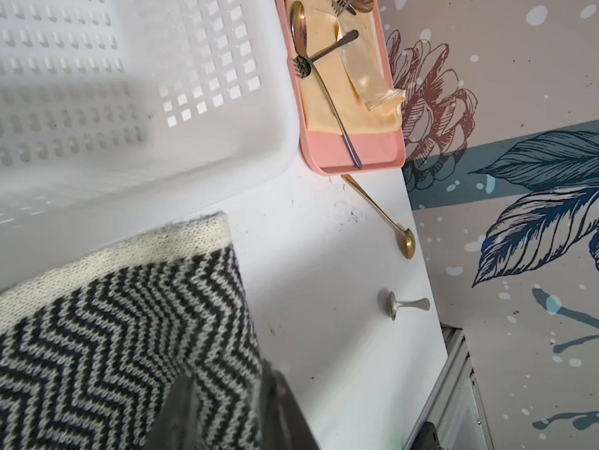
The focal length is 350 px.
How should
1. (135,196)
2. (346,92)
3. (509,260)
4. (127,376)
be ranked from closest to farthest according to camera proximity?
(135,196) < (127,376) < (346,92) < (509,260)

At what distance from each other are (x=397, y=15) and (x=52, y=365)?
692mm

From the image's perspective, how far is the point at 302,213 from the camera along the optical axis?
38.5 centimetres

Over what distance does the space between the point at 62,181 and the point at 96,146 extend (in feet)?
0.105

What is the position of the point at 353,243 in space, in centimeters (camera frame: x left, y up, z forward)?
(-6.1, -1.9, 46.3)

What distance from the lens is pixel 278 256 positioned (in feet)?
1.136

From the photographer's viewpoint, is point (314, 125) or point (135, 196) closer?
point (135, 196)

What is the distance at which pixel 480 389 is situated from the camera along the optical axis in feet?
2.495

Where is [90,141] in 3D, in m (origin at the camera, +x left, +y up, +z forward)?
(0.137, 0.051, 0.204)

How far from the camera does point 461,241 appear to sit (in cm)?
69.6

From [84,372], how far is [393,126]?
51.4 cm

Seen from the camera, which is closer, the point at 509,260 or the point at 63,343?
the point at 63,343

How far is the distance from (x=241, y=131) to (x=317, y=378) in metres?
0.258

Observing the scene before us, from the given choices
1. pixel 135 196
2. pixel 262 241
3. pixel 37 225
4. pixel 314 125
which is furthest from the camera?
pixel 314 125

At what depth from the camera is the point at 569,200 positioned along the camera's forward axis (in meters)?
0.600

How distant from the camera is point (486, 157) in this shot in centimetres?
63.5

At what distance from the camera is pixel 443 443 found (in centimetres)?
59.4

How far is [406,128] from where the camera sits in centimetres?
68.5

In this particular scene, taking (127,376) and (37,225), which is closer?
(37,225)

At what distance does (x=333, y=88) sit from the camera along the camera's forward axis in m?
0.452

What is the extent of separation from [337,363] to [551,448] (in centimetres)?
53.1

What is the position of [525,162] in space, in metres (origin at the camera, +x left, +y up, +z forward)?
(-0.334, 0.094, 0.611)

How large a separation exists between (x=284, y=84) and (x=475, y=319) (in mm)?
649
